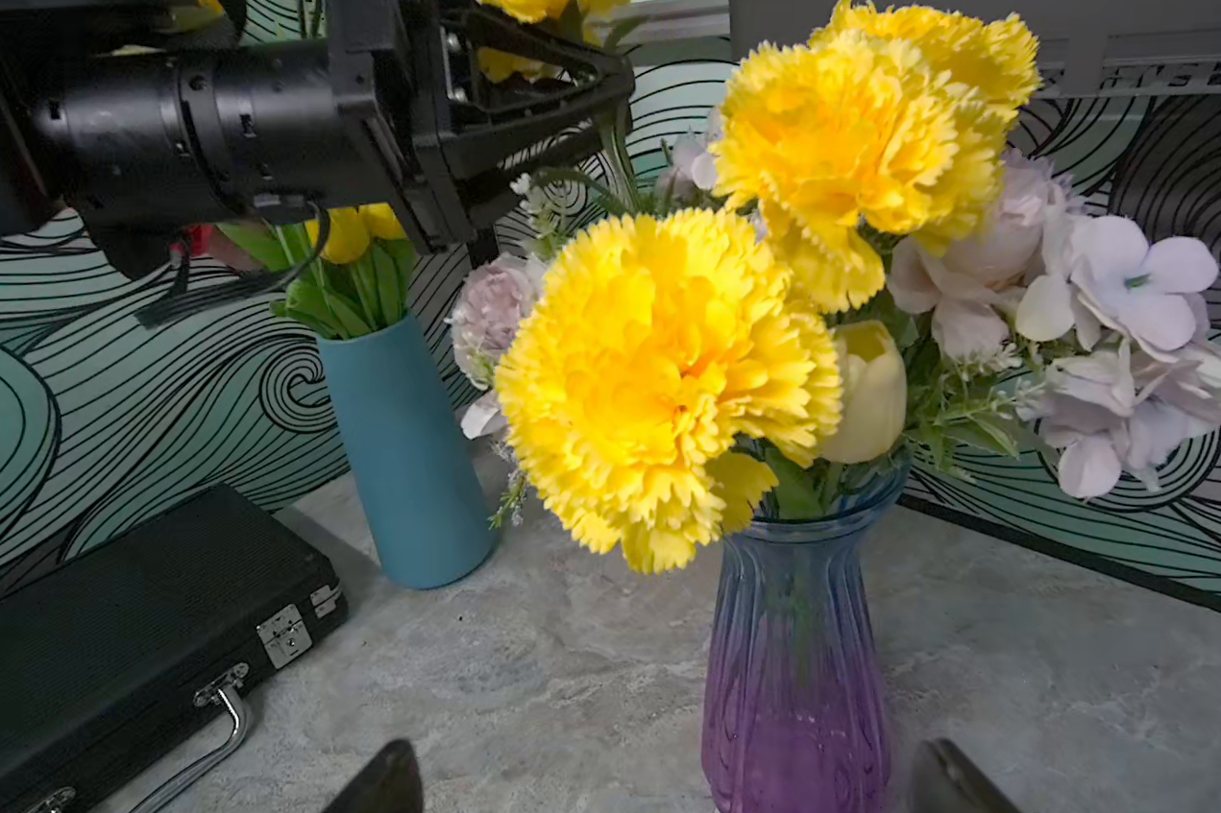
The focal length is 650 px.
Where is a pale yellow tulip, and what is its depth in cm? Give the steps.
Pixel: (868, 390)
Edge pixels: (857, 462), (878, 322)
Span in pixels = √((878 - 857)² + (462 - 322)²) = 142 px
Physical span ≈ 4.1 cm
Distance = focal length · physical span / span in pixels = 650 · 4.1 / 142 = 18.8 cm
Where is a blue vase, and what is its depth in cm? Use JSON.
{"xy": [404, 460], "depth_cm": 50.7}
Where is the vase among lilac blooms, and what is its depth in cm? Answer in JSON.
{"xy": [799, 677], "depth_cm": 30.5}
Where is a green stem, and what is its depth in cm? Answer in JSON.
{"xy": [616, 141], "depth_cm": 26.7}
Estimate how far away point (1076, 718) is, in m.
0.41
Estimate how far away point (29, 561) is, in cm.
56.9
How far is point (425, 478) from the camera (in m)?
0.52
